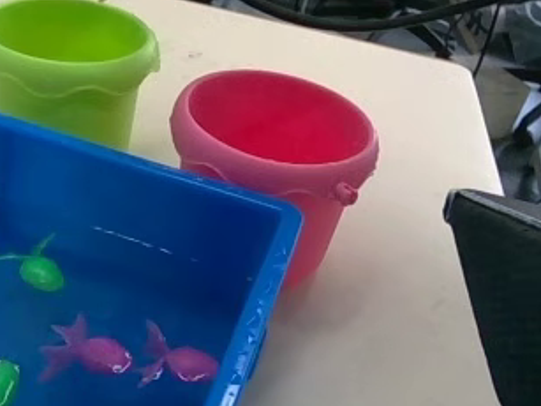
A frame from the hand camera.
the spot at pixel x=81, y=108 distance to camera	36 cm.
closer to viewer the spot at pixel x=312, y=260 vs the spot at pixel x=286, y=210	The spot at pixel x=286, y=210.
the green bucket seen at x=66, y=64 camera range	34 cm.
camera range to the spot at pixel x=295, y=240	28 cm.
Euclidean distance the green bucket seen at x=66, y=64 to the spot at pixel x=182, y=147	8 cm.
